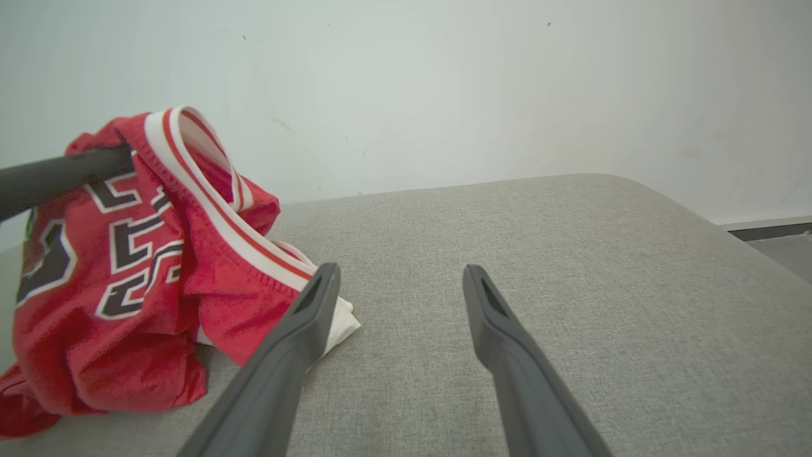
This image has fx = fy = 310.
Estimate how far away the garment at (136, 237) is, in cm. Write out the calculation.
Actual size ≈ 16.3 cm
Edge pixels: (115, 119), (168, 408)
Size in the image = √((168 − 115)² + (408 − 119)²) = 294 px
Depth = focal length × actual size ÷ size in the image = 310 × 16.3 ÷ 294 = 17.2 cm
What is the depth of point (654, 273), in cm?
24.1
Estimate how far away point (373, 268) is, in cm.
27.1
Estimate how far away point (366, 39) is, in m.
0.564
